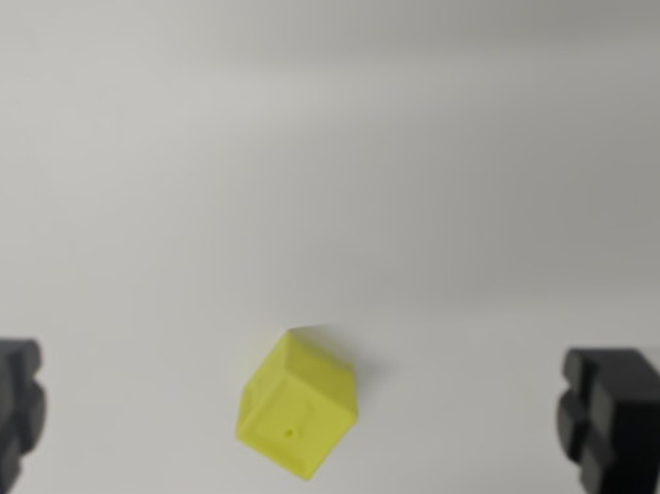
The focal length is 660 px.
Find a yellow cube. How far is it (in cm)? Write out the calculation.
Pixel: (299, 408)
Endpoints: (267, 456), (330, 355)
Span in the image = √((330 − 267)² + (456 − 355)²) = 119 px
True span ≈ 7.5 cm
Distance from the camera = focal length × true span ÷ span in the image = 660 × 7.5 ÷ 119 = 41.6 cm
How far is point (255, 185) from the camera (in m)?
0.42
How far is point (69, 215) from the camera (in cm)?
42.2
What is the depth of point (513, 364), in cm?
45.1
